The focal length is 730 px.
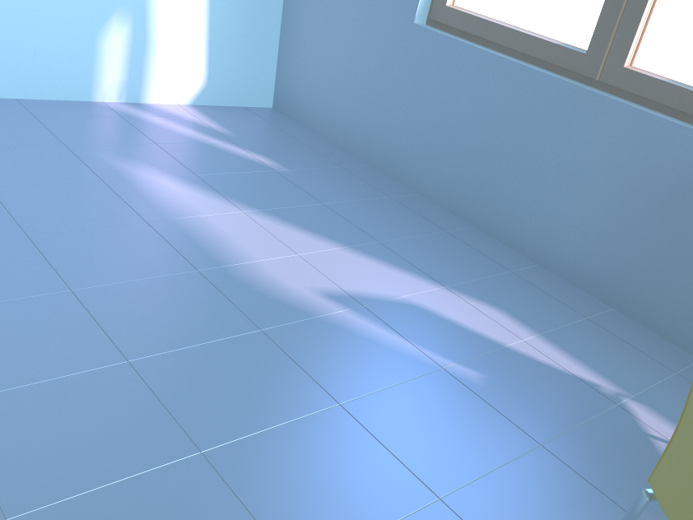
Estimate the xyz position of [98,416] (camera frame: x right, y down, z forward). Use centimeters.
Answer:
(-53, 34, 160)

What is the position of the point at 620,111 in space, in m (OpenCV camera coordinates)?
(0.99, -0.53, 2.57)

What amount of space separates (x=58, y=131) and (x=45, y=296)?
1326mm

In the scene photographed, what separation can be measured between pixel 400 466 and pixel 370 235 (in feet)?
4.18

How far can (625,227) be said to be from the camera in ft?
8.60

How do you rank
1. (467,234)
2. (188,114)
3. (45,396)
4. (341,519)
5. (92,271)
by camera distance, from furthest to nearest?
(188,114), (467,234), (92,271), (45,396), (341,519)

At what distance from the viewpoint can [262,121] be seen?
385 centimetres

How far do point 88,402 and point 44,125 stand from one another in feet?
6.01

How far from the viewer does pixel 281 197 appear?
295cm

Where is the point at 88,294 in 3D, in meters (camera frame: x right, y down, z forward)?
(-0.70, 0.09, 2.02)

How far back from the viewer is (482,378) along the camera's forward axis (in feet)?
6.80

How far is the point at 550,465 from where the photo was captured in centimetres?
179

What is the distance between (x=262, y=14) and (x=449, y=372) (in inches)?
100

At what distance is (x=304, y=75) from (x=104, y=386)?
256 cm

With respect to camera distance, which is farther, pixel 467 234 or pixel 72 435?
pixel 467 234

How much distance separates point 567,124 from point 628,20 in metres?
0.42

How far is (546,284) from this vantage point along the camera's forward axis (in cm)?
277

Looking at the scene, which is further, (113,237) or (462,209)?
(462,209)

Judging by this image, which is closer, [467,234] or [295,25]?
[467,234]

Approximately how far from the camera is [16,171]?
262 cm

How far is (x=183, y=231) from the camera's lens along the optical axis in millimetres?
2487

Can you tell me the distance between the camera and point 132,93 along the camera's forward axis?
361cm

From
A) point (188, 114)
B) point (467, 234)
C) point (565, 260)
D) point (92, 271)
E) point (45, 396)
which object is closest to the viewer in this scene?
point (45, 396)
